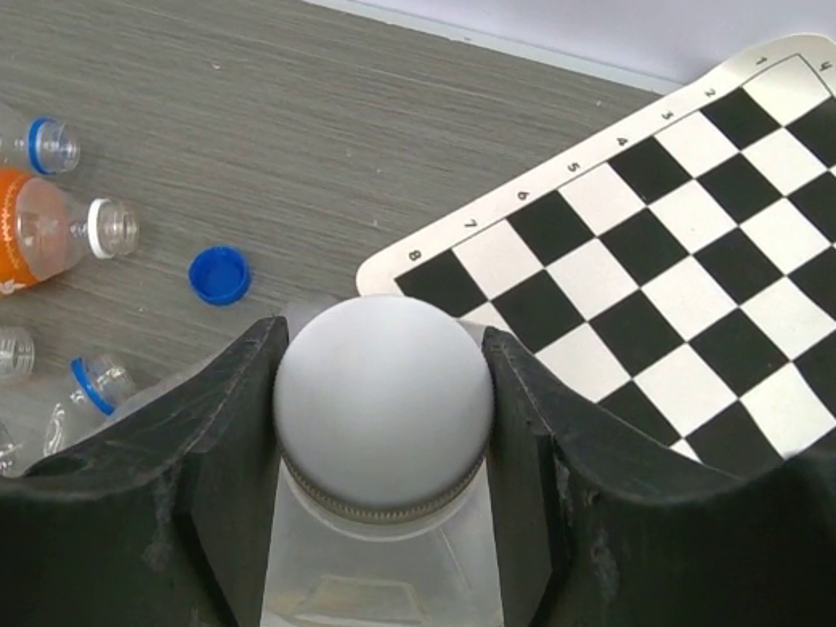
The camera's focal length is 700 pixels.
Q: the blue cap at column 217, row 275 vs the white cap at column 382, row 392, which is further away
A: blue cap
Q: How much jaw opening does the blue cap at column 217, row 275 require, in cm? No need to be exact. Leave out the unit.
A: 3
